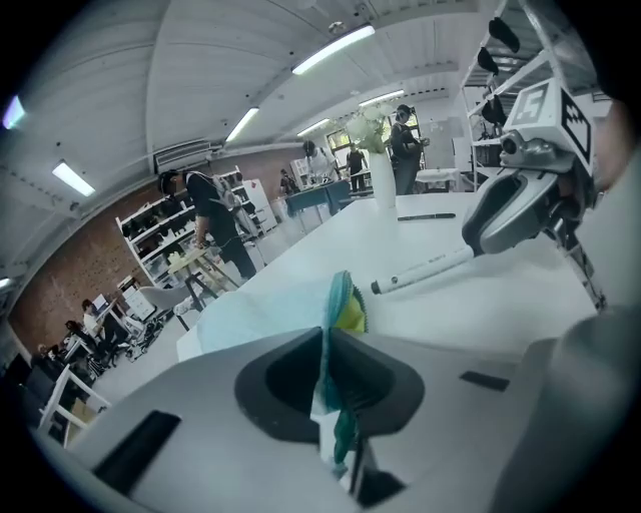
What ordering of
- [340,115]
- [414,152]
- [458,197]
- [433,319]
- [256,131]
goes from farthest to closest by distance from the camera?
1. [340,115]
2. [256,131]
3. [414,152]
4. [458,197]
5. [433,319]

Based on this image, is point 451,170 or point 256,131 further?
point 256,131

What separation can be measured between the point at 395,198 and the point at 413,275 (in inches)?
15.68

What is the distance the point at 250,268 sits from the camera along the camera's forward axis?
1.72m

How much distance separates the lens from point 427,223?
30.7 cm

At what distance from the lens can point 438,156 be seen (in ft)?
11.16

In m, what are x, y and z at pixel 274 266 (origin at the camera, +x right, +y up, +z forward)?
(-0.120, -0.027, 0.361)

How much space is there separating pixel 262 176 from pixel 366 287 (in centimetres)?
503.2

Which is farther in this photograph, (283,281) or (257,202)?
(257,202)

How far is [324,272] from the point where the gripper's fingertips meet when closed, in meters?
0.17

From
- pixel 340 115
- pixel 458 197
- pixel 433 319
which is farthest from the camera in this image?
pixel 340 115

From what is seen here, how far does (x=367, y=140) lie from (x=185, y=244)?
3746 mm

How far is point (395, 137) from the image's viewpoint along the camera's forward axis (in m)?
0.83

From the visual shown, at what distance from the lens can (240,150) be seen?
3466 millimetres

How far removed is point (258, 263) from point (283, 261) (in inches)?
94.47

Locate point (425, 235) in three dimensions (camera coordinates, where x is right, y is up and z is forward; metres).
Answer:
(0.205, 0.038, 0.271)

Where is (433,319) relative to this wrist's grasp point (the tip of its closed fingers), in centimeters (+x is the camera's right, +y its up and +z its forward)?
(11.0, -1.6, 2.5)

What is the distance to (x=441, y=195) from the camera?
44.5 centimetres

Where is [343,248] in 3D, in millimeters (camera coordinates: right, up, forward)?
(43, 13, 331)

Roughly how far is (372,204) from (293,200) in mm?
2012

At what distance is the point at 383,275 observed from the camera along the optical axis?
0.727 ft

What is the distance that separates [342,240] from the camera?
1.197ft

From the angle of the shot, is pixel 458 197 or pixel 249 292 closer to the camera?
pixel 249 292

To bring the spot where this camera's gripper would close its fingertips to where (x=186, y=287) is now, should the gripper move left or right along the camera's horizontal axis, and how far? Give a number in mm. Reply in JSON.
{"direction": "left", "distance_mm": 1087}

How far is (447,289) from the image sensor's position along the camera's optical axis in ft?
0.52

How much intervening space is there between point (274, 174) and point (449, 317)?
538.3cm

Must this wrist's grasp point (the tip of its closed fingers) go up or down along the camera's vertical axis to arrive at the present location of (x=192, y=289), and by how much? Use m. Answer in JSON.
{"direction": "down", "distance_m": 0.222}
